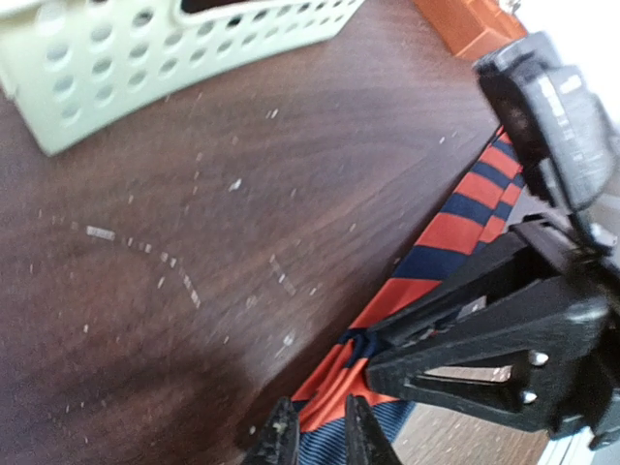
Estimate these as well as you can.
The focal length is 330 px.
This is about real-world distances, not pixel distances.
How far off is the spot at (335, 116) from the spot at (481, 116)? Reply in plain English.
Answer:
My estimate is 17.9 cm.
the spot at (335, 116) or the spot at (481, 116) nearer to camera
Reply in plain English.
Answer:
The closer one is the spot at (335, 116).
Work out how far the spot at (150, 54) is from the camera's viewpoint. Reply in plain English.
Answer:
About 9.5 cm.
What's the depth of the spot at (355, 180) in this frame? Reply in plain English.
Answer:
Estimated at 16.9 cm.
